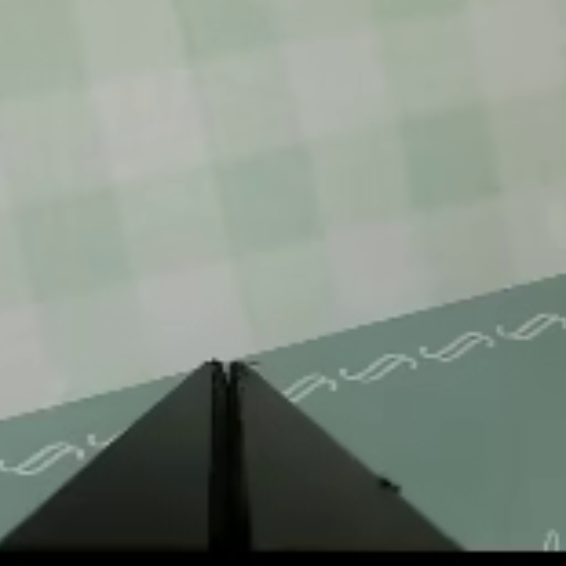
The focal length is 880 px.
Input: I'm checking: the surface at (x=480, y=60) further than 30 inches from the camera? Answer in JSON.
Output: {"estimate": false}
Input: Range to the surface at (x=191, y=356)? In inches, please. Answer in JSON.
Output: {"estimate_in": 13.6}
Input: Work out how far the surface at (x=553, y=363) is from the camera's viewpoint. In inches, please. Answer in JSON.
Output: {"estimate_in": 15.1}
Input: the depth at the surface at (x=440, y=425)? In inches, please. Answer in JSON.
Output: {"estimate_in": 14.7}
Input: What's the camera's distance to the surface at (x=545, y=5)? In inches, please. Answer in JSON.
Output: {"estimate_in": 14.7}
